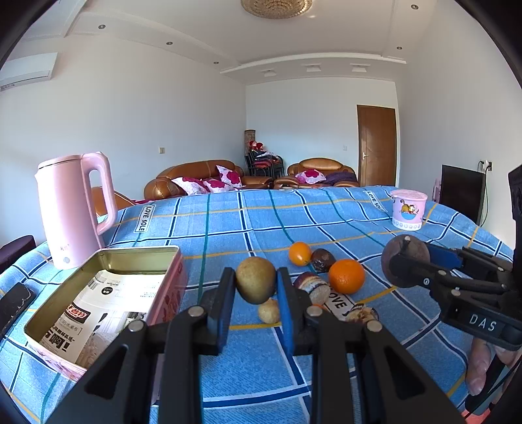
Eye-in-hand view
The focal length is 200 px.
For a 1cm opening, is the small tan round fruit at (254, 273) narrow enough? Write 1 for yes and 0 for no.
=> 0
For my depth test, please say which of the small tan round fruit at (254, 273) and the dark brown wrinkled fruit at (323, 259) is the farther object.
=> The dark brown wrinkled fruit
